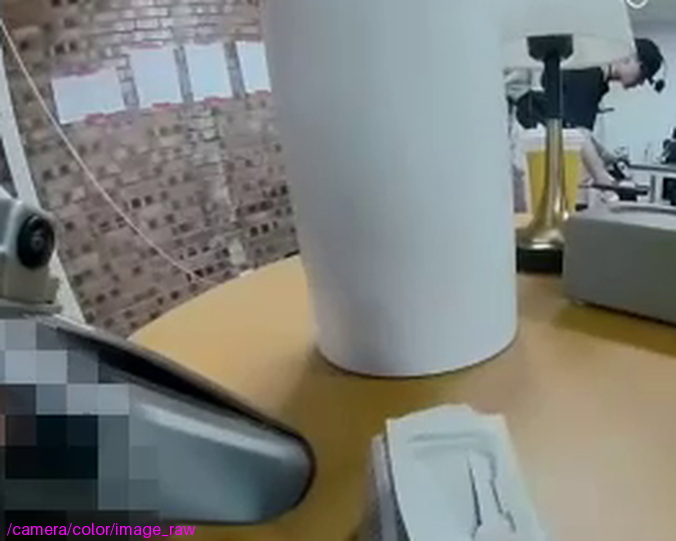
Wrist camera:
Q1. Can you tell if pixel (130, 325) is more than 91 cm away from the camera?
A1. Yes

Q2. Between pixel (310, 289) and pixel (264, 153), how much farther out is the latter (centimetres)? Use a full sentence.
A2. The depth gap between pixel (310, 289) and the farther pixel (264, 153) is 207.0 cm.

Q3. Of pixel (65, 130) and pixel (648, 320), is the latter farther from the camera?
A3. No

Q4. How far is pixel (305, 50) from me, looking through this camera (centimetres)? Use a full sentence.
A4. Judging by eye, pixel (305, 50) is 18.2 cm from the camera.

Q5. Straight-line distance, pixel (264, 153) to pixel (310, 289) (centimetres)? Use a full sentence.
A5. As the crow flies, pixel (264, 153) to pixel (310, 289) is 221.6 cm.

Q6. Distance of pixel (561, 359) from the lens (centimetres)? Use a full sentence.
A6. From where the picture was taken, pixel (561, 359) is about 19.2 cm away.

